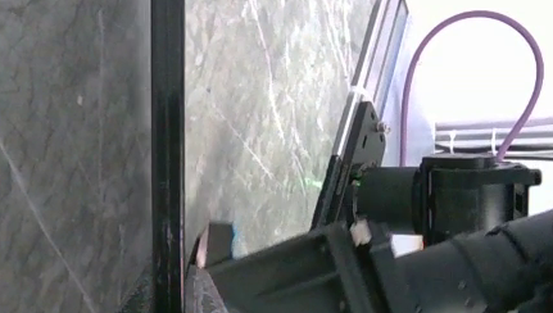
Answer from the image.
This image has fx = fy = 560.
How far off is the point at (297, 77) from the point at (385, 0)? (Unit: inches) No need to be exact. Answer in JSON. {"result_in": 10}
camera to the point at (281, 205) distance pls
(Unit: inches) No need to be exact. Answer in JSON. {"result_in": 17}
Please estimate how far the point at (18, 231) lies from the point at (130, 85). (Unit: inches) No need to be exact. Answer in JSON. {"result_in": 4}
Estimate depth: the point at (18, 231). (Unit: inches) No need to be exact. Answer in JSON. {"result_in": 9}
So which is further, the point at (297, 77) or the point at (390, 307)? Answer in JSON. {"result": "point at (297, 77)"}
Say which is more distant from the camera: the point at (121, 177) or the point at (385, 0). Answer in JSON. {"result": "point at (385, 0)"}
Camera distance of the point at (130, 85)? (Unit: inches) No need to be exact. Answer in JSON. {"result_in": 11}
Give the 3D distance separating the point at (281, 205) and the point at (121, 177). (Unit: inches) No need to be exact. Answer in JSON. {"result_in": 7}
